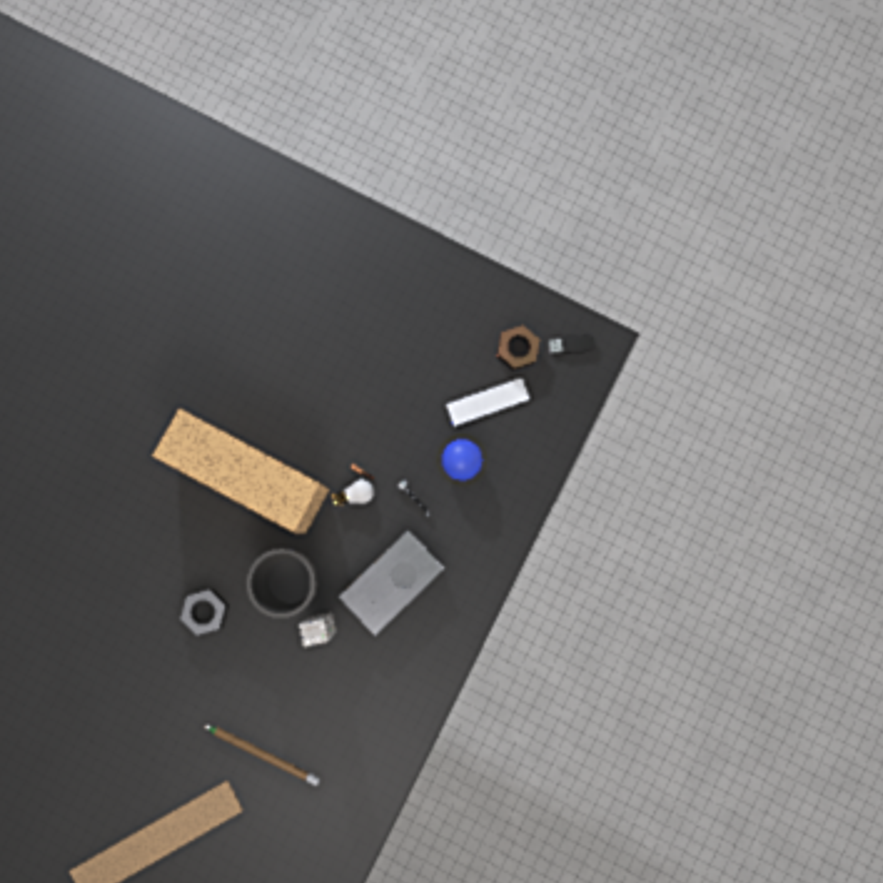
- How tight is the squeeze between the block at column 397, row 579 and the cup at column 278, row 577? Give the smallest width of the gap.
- 2.3 centimetres.
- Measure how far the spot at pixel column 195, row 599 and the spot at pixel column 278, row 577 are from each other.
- 8.2 centimetres.
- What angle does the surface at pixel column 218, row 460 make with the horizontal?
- 0 deg.
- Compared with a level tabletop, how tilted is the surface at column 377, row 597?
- 0 deg.
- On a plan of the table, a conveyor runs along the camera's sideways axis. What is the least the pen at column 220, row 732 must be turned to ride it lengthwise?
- 26 deg.
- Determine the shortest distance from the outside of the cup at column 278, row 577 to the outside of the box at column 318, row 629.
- 1.0 centimetres.
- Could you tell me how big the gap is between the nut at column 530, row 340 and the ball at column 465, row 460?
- 8.8 centimetres.
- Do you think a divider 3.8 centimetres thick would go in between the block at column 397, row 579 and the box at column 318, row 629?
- Nope.
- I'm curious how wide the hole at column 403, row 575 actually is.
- 2.6 centimetres.
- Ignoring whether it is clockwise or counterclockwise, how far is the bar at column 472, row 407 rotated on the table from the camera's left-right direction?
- 20 deg.
